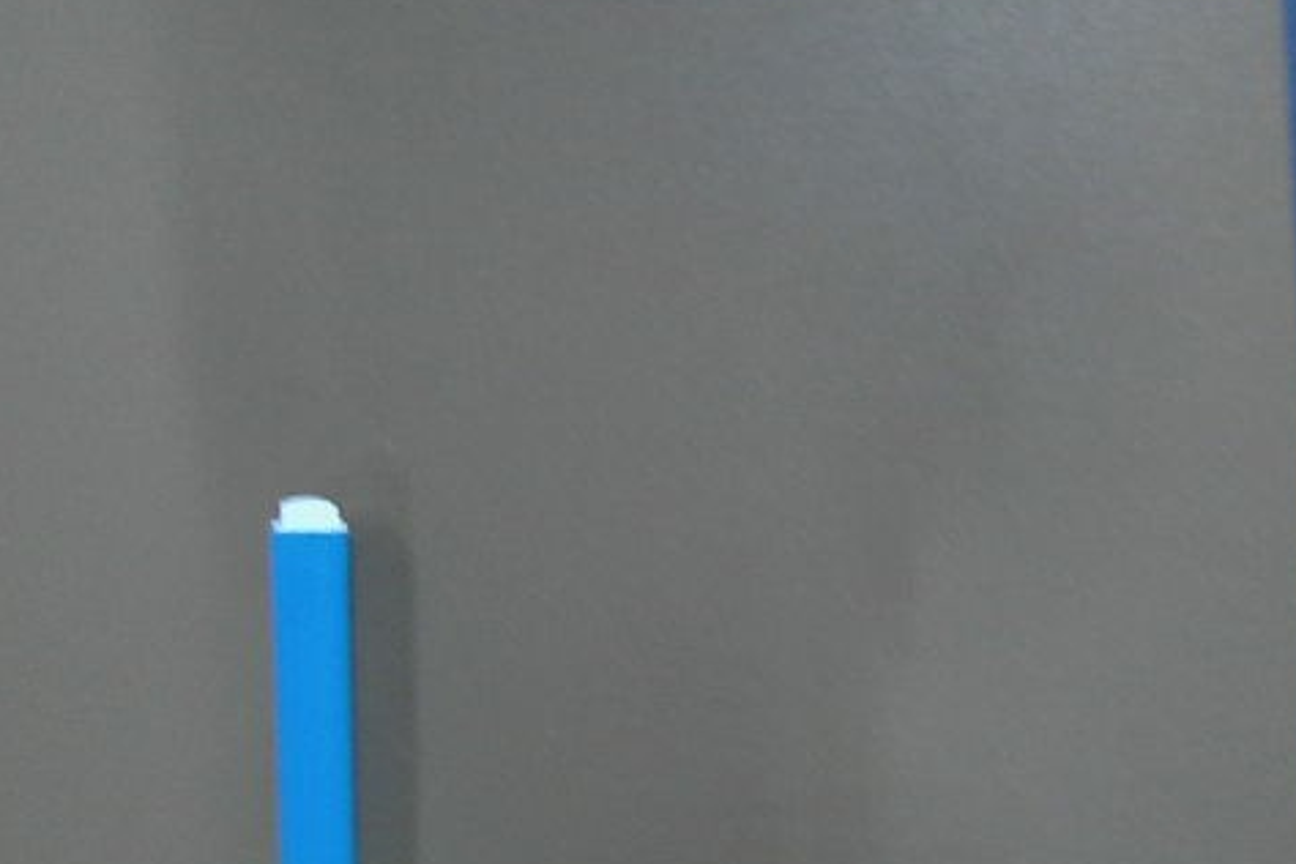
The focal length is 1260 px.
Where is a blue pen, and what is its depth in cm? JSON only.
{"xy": [310, 534], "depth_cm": 24.9}
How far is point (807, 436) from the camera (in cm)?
25.1
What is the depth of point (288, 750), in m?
0.249
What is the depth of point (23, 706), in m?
0.263
